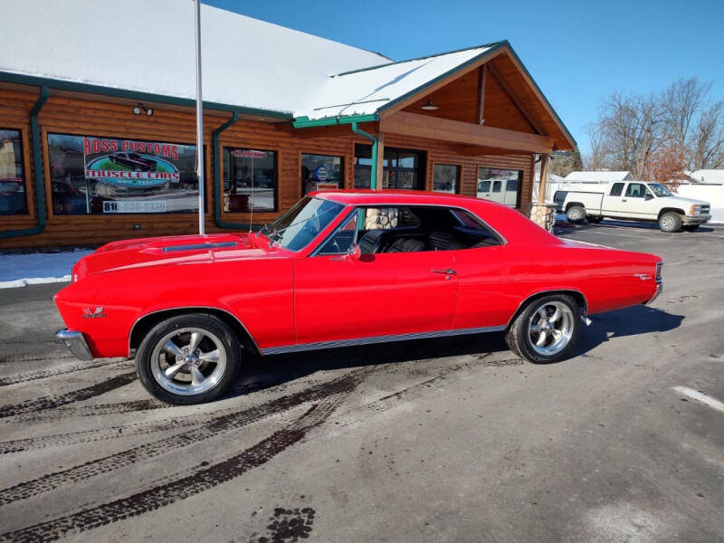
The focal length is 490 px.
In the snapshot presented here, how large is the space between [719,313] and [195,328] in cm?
698

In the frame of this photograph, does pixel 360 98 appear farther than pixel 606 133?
No

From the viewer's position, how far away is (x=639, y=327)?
20.1 ft

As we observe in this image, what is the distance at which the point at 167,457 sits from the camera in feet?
9.77

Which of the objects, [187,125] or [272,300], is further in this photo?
[187,125]

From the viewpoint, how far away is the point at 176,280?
347 cm

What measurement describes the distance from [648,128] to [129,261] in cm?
6623

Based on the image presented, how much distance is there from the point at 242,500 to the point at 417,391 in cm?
180

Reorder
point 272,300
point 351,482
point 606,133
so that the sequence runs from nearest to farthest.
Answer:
point 351,482
point 272,300
point 606,133

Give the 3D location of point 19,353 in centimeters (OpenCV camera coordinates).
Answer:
(-324, 77, 462)

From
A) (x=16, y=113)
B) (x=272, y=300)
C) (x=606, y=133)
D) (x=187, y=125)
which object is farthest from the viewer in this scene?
(x=606, y=133)

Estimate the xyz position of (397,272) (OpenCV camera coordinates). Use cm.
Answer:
(29, 1, 399)

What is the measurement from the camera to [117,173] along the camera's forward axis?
10.9 m

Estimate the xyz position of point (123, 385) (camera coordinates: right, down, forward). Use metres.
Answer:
(-1.95, 0.93, 4.00)

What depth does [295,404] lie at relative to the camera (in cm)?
370

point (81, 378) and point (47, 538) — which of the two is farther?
point (81, 378)

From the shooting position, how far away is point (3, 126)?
9422mm

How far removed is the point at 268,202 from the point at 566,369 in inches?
404

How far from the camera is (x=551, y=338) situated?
488cm

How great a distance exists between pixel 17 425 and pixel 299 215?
8.66ft

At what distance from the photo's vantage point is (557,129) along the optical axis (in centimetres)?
1384

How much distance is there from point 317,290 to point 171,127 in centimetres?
935

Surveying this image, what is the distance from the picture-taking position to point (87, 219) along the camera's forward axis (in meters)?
10.6
